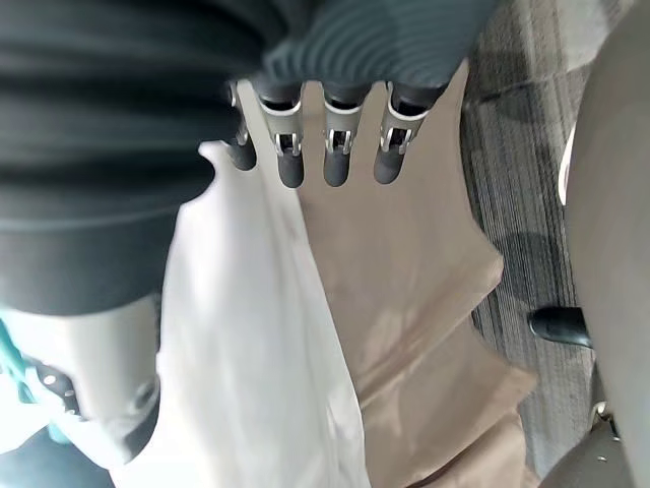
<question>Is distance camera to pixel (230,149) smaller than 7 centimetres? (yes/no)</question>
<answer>No.</answer>
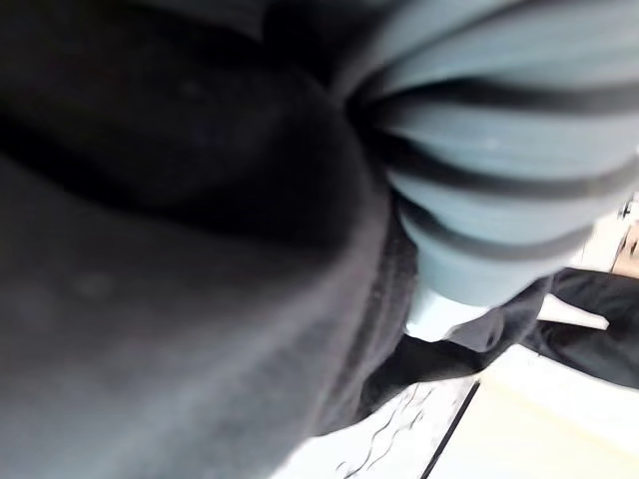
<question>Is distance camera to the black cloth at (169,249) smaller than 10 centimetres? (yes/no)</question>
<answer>Yes.</answer>
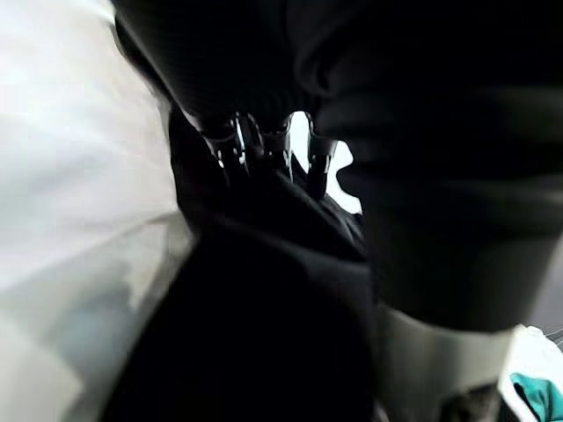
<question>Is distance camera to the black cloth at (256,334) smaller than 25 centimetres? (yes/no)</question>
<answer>Yes.</answer>
